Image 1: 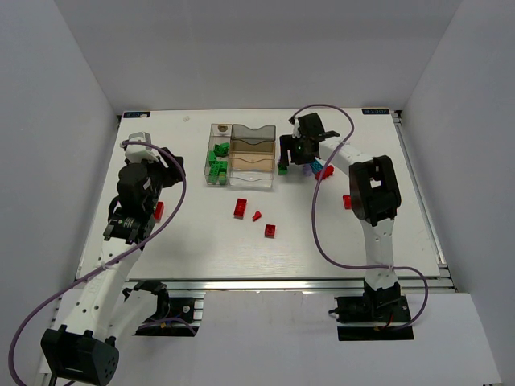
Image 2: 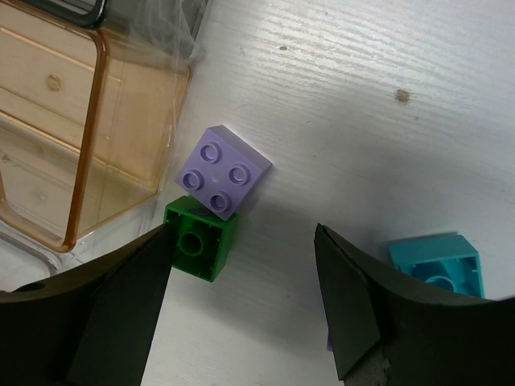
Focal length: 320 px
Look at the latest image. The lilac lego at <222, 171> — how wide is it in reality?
approx. 0.03 m

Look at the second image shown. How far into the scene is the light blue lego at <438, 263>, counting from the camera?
approx. 0.13 m

